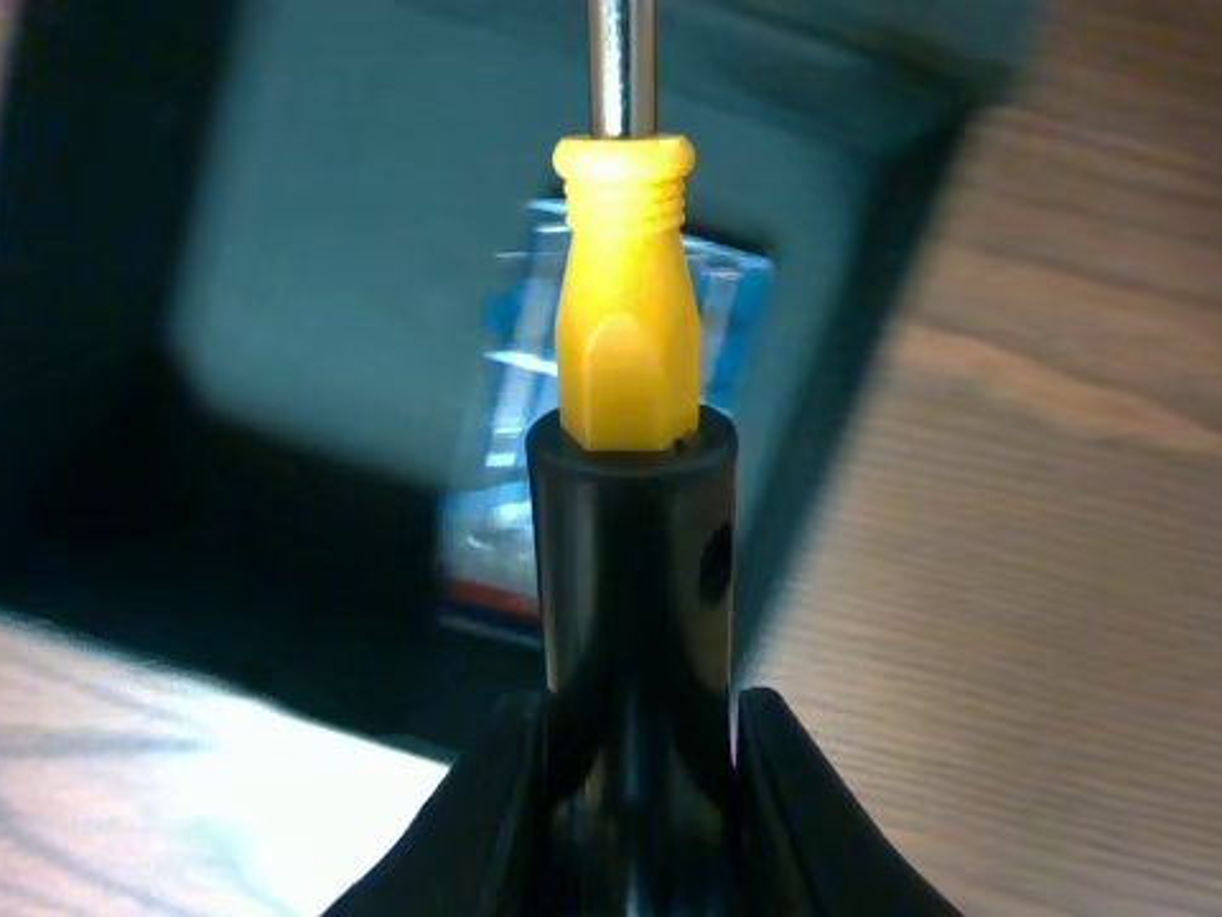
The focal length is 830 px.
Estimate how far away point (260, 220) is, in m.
0.25
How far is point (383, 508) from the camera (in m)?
0.27
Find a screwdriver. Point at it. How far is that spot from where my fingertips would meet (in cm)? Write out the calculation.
Where the fingertips would meet: pixel (630, 758), depth ~ 9.5 cm
Screwdriver: pixel (630, 454), depth ~ 7.4 cm
Forward = object depth - fingertip depth = 7.4 - 9.5 = -2.1 cm
Right of the fingertips ~ 0.0 cm
Down from the fingertips ~ -3.5 cm
Distance = sqrt(forward**2 + right**2 + down**2) = sqrt((-2.1)**2 + 0.0**2 + (-3.5)**2) = 4.1 cm
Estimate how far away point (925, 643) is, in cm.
27.6
